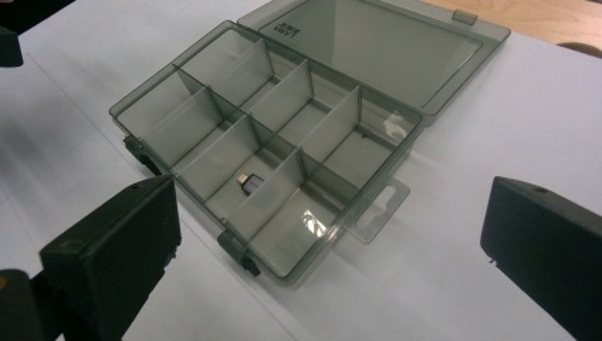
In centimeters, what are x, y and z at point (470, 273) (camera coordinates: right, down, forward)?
(10.0, 6.1, 18.0)

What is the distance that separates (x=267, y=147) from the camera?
236 mm

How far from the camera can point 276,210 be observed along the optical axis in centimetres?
21.4

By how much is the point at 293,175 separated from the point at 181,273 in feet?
0.332

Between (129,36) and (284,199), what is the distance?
11.61 inches

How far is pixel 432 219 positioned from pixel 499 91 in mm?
124

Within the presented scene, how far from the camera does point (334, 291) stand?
0.614 ft

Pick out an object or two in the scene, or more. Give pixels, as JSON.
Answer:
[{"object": "box", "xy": [271, 149]}]

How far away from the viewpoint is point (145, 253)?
0.239 feet

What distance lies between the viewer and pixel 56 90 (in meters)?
0.330

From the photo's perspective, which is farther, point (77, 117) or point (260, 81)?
point (77, 117)

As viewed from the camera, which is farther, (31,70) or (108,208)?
(31,70)

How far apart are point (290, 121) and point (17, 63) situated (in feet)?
0.576

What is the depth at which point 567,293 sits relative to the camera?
0.219ft

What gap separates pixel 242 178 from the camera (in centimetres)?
23.2

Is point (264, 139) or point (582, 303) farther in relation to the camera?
point (264, 139)

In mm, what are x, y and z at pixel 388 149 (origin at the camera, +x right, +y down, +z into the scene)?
(65, -15, 228)

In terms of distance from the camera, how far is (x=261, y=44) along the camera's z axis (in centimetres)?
25.4
